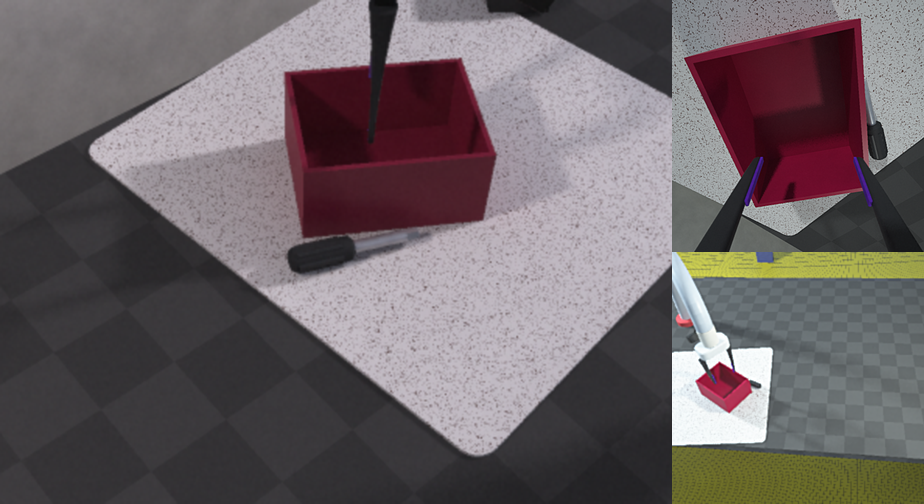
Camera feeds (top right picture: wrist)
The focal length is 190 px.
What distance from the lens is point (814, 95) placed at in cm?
20.4

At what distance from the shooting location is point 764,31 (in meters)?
0.179

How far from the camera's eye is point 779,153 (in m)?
0.241

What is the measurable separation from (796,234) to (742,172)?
221 millimetres

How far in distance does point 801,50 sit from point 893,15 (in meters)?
0.089

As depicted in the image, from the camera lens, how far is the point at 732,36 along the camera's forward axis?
18.2 centimetres

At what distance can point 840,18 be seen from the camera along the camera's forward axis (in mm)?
172

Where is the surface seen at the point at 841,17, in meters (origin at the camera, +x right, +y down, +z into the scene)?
(0.040, -0.099, 0.172)

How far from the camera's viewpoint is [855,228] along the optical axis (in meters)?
0.319

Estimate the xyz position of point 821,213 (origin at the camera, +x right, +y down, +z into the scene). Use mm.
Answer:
(37, 137, 298)

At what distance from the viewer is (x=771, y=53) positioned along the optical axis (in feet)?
0.608

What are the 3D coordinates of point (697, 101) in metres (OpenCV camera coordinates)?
(-0.109, -0.027, 0.213)

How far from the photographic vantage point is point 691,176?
10.43 inches

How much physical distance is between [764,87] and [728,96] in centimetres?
4.6

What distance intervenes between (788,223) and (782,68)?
246mm

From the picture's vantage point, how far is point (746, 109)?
0.202 meters
